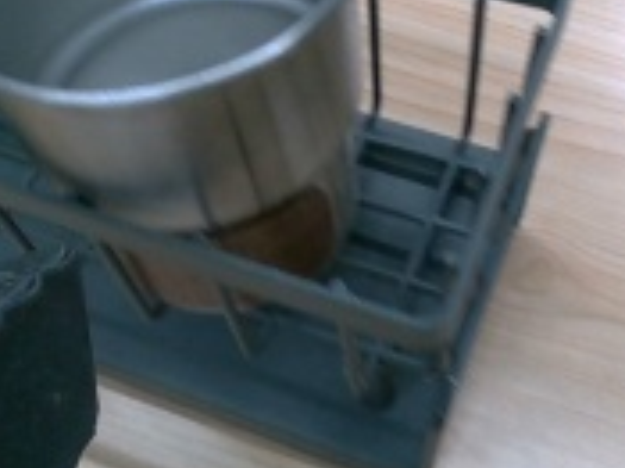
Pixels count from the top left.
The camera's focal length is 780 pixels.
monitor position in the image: not in the image
